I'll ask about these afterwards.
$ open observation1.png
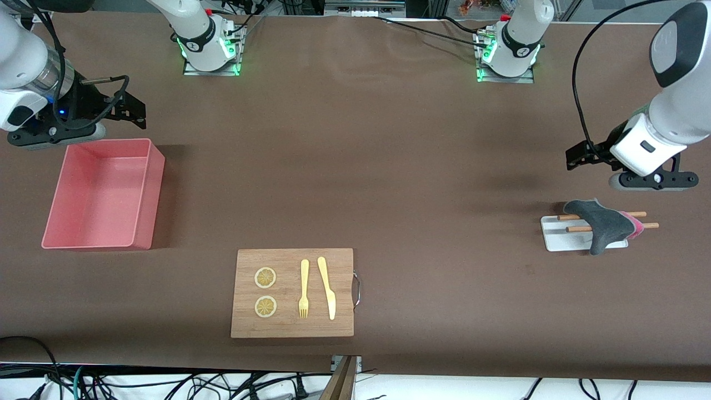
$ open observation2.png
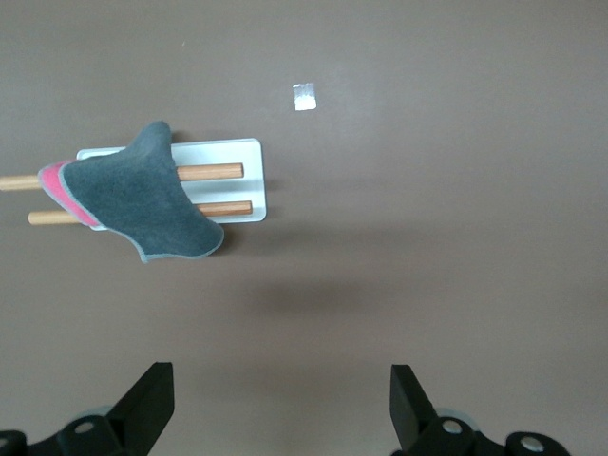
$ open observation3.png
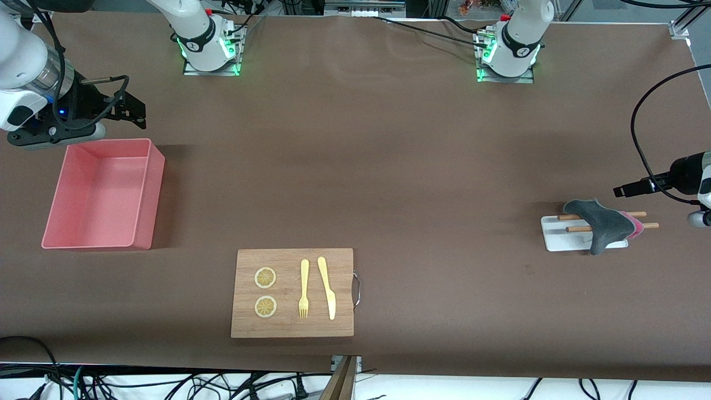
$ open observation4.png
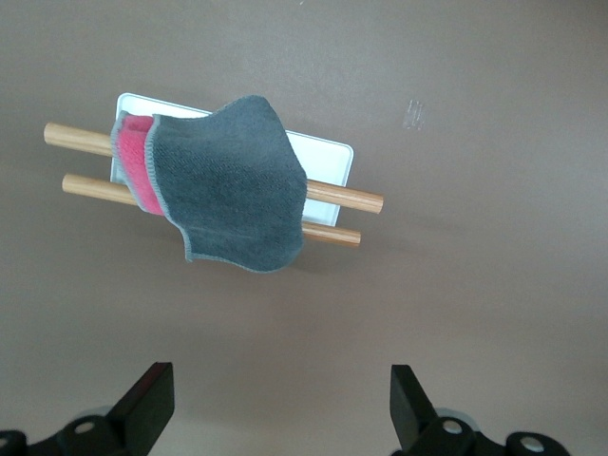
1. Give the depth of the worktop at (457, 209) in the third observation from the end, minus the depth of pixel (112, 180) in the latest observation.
10.7 cm
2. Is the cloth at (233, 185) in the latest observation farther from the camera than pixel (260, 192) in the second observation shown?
no
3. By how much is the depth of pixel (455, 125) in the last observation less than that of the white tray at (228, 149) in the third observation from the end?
6.3 cm
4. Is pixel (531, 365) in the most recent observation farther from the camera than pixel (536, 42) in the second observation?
yes
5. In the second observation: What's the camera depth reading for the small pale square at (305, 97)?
46.0 cm
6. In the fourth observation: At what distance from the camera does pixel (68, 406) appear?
44.9 cm
